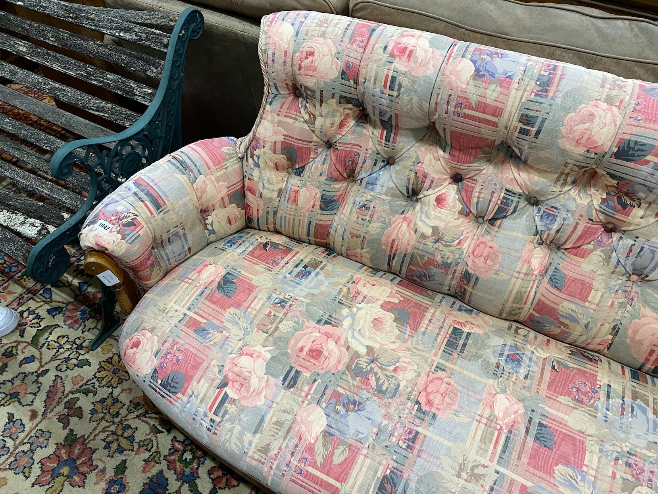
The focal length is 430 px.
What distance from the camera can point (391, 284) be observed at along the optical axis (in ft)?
3.55

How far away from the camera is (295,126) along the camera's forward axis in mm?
1065

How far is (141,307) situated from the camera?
104 cm

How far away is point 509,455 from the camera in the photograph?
2.65 feet

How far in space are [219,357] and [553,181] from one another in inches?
31.2

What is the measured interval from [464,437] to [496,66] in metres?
0.71

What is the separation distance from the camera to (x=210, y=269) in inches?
43.2

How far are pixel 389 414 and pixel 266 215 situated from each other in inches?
23.6

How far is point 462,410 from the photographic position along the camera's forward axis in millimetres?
865

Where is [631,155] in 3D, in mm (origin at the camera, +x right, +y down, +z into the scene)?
(542, -165, 777)

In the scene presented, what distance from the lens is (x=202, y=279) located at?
1.08 meters

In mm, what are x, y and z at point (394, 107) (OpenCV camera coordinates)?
(141, -299, 927)

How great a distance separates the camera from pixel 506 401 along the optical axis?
0.87m

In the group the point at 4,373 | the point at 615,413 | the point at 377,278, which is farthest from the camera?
the point at 4,373

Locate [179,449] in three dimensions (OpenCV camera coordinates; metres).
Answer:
(-0.40, 0.54, 1.16)

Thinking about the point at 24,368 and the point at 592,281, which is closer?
the point at 592,281

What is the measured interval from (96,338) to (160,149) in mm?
631

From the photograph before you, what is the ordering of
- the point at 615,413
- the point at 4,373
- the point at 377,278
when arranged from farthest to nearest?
the point at 4,373
the point at 377,278
the point at 615,413

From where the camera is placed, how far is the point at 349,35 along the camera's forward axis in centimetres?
93

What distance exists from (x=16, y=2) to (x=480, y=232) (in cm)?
185

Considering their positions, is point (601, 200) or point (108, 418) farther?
point (108, 418)

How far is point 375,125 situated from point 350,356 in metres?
0.53
